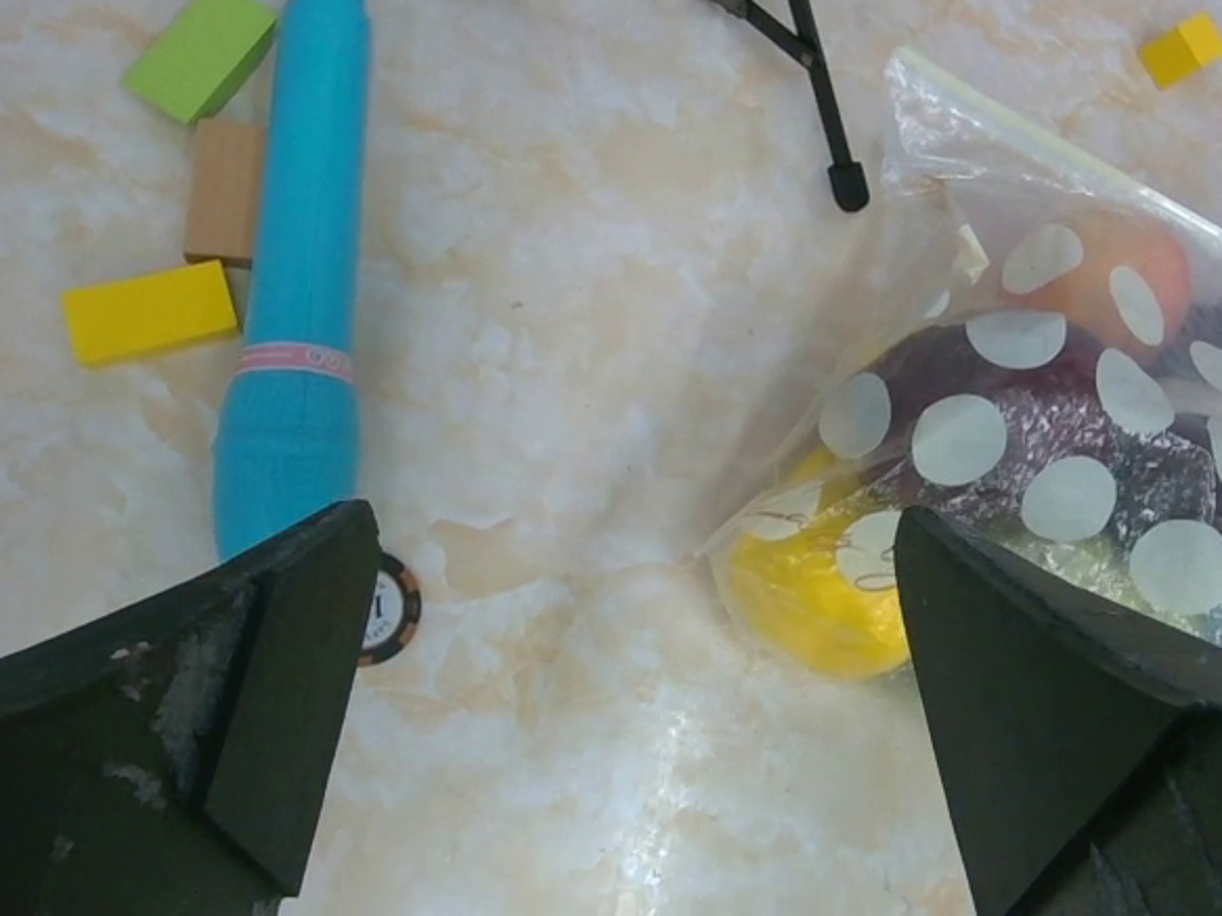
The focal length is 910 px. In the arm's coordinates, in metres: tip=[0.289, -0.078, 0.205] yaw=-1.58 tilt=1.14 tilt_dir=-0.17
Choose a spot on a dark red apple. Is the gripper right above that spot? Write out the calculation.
Dark red apple: at (1005, 424)
Going straight down, the gripper lands at: (458, 587)
Gap right in the image ≈ 0.145 m
Gap up in the image ≈ 0.045 m
Image right, in the arm's axes = (cos(yaw), sin(yaw)) = (cos(-1.58), sin(-1.58)) = (-0.009, -1.000)
Image up, in the arm's axes = (-sin(yaw), cos(yaw)) = (1.000, -0.009)
Move = gap right × image right + gap up × image up = 0.145 × (-0.009, -1.000) + 0.045 × (1.000, -0.009) = (0.044, -0.145) m
Target = tip + move = (0.289, -0.078) + (0.044, -0.145) = (0.333, -0.223) m
Length of the move = √(0.044² + (-0.145)²) = 0.152 m
Lined up (within 0.02 m)? 0.152 ≥ 0.02, so no
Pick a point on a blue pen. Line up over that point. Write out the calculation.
Blue pen: at (292, 267)
Going straight down, the gripper lands at: (458, 587)
Gap right in the image ≈ -0.064 m
Gap up in the image ≈ 0.098 m
Image right, in the arm's axes = (cos(yaw), sin(yaw)) = (cos(-1.58), sin(-1.58)) = (-0.009, -1.000)
Image up, in the arm's axes = (-sin(yaw), cos(yaw)) = (1.000, -0.009)
Move = gap right × image right + gap up × image up = -0.064 × (-0.009, -1.000) + 0.098 × (1.000, -0.009) = (0.099, 0.063) m
Target = tip + move = (0.289, -0.078) + (0.099, 0.063) = (0.388, -0.015) m
Length of the move = √(0.099² + 0.063²) = 0.117 m
Already lined up (within 0.02 m)? 0.117 ≥ 0.02, so no
